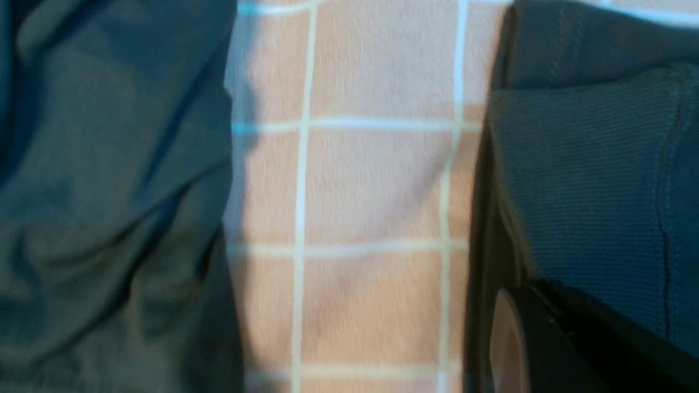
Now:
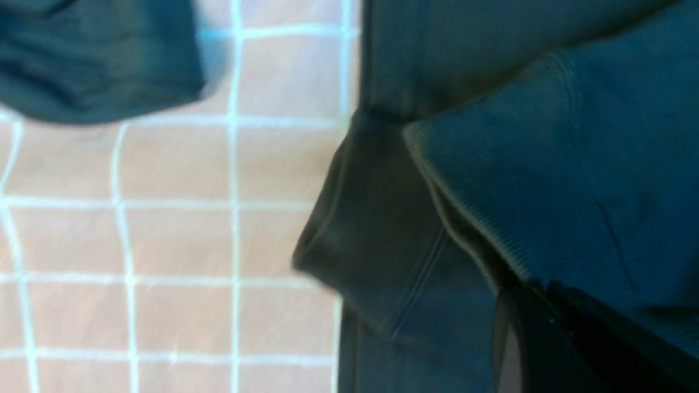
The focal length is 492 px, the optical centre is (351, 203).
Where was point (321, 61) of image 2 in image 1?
out of view
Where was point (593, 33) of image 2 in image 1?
out of view
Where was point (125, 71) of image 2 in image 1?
out of view
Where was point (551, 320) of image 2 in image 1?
on the gripper
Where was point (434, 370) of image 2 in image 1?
out of view
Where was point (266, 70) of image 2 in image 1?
out of view
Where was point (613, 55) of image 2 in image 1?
out of view
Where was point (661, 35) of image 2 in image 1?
out of view
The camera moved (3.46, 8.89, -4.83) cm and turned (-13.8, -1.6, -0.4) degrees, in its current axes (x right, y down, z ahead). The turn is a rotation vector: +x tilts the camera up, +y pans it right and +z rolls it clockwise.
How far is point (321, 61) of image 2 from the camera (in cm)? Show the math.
Match in image 1: out of view, so can't triangulate
Depth ~ 20.5 cm
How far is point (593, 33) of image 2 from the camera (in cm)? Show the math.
Match in image 1: out of view, so can't triangulate
Depth ~ 20.2 cm
